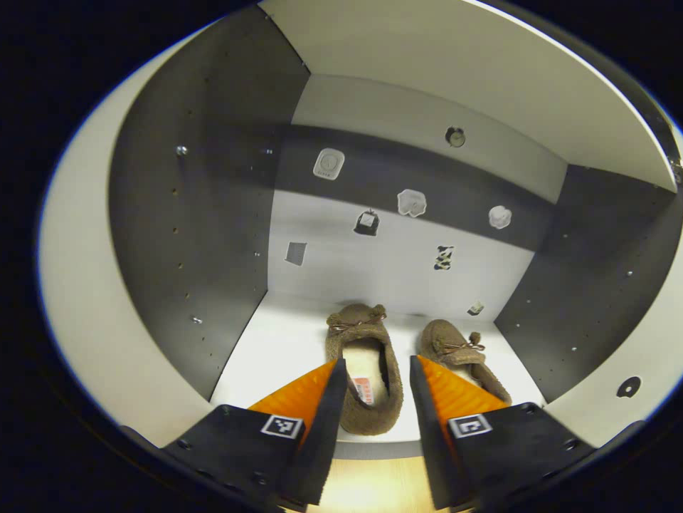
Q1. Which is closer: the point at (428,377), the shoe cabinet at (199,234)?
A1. the point at (428,377)

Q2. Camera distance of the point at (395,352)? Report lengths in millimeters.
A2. approximately 319 mm

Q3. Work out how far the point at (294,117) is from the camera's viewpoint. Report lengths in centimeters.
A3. approximately 28.9 cm

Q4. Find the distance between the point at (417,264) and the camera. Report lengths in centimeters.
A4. approximately 37.3 cm

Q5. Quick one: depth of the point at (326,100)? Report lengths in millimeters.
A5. approximately 271 mm

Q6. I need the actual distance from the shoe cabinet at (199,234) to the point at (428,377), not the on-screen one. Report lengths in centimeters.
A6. approximately 21.3 cm

